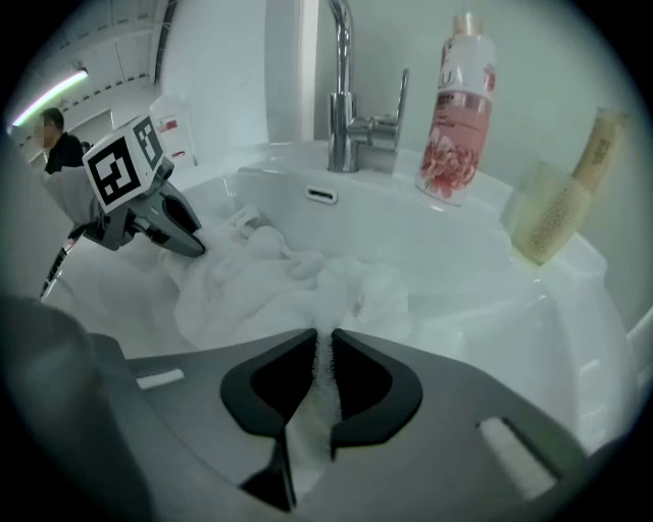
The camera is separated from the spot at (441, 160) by 0.13 meters.
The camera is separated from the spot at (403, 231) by 0.18 meters.
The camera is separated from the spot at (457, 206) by 0.15 meters.
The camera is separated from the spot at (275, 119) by 0.33 meters.
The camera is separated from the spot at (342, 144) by 0.19 meters.
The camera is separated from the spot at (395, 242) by 0.20 meters.
